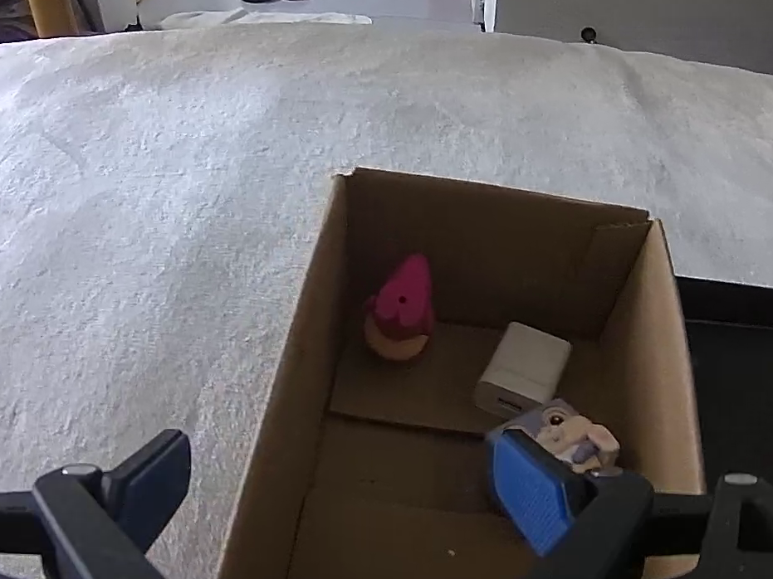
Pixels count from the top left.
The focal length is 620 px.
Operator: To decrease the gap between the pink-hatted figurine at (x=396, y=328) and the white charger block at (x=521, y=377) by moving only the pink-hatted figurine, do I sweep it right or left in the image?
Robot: Right
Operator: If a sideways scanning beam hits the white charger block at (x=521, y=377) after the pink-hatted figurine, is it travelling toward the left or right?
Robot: Right
